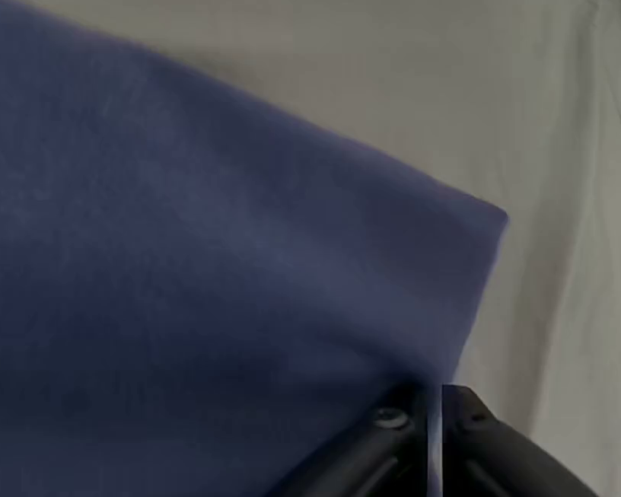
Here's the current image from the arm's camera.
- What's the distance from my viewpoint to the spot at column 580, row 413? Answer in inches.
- 7.2 inches
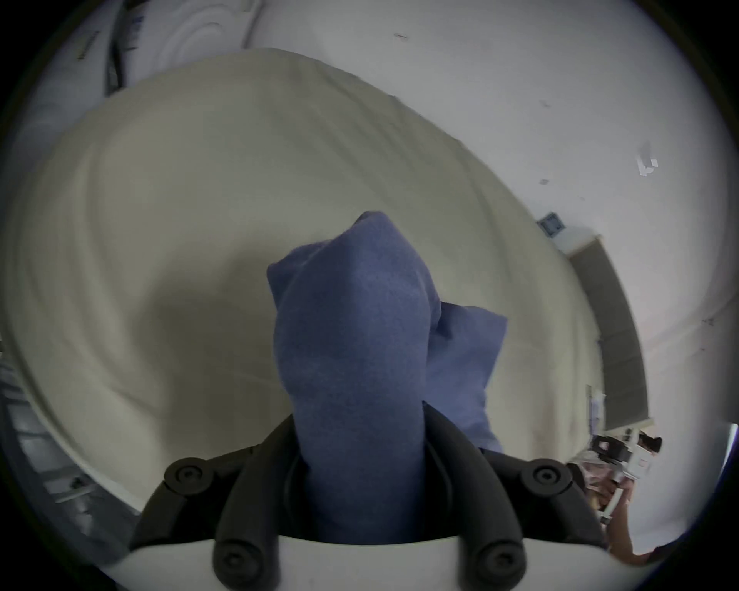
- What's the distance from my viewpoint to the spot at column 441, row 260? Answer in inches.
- 9.9 inches
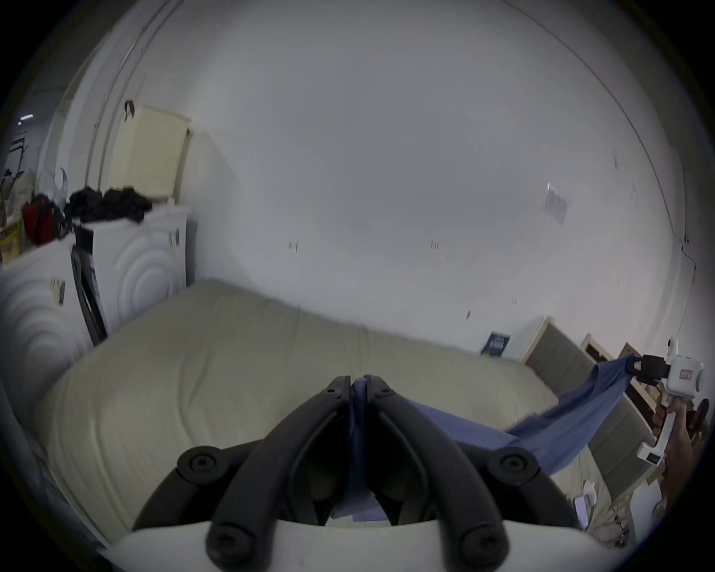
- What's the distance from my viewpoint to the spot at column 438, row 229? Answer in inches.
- 36.6 inches
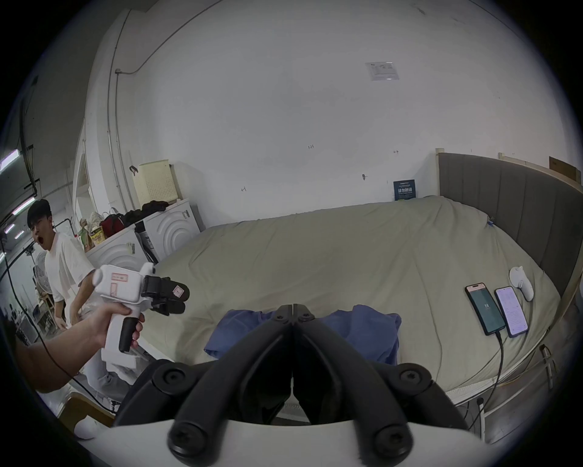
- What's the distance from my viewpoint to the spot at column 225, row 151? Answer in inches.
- 52.3 inches
